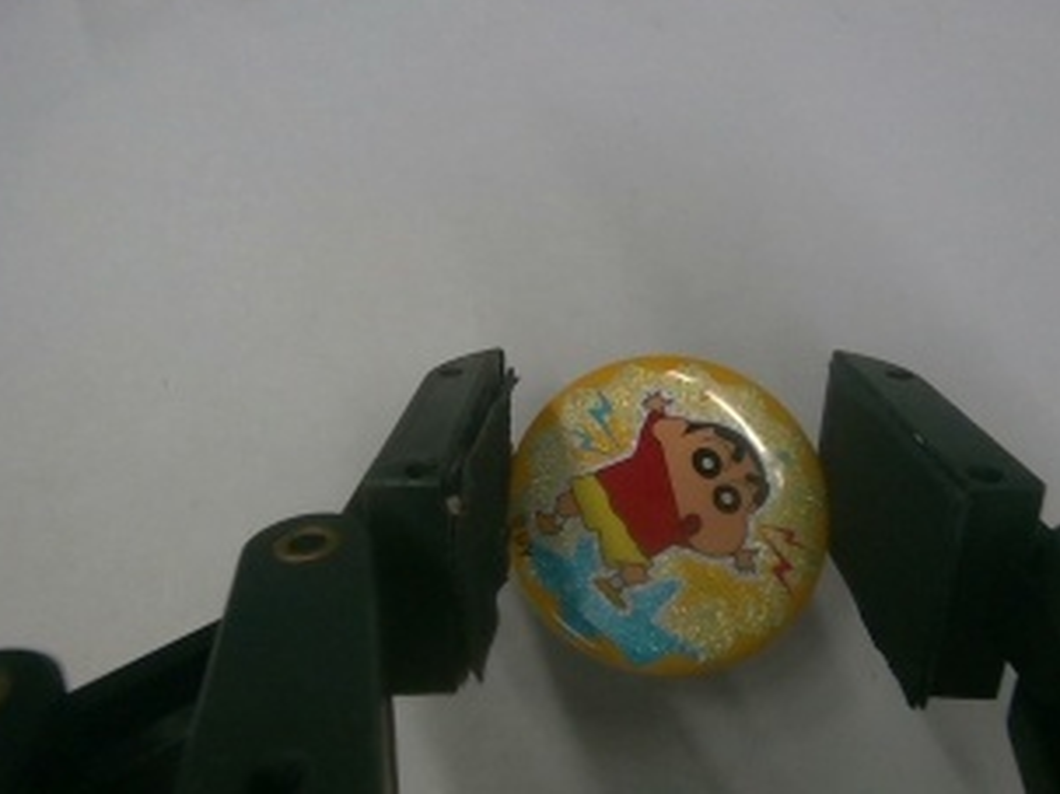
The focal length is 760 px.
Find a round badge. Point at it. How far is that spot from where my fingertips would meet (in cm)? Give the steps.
Where the fingertips would meet: at (650, 418), depth ≈ 11.2 cm
Round badge: at (666, 491), depth ≈ 8.8 cm
Forward = object depth - fingertip depth = 8.8 - 11.2 = -2.4 cm
Right of the fingertips ≈ 0.0 cm
Down from the fingertips ≈ 0.7 cm
Total distance = √(forward² + right² + down²) = √((-2.4)² + 0.0² + 0.7²) = 2.5 cm
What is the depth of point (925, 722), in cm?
11.1
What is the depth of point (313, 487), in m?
0.125
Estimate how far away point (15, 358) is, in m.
0.134
